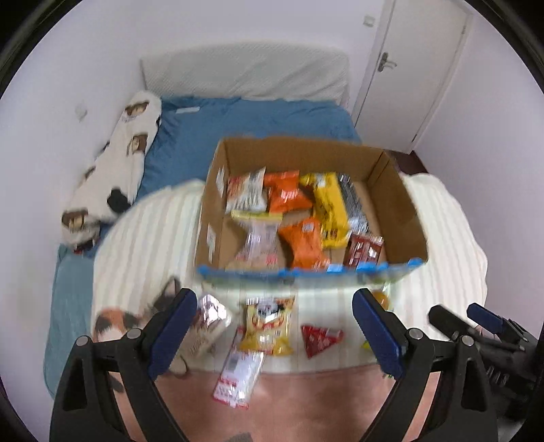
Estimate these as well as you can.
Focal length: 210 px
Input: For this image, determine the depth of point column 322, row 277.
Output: 263 millimetres
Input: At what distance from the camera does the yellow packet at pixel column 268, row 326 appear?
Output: 294 millimetres
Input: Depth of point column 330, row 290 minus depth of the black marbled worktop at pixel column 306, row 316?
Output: No black marbled worktop in view
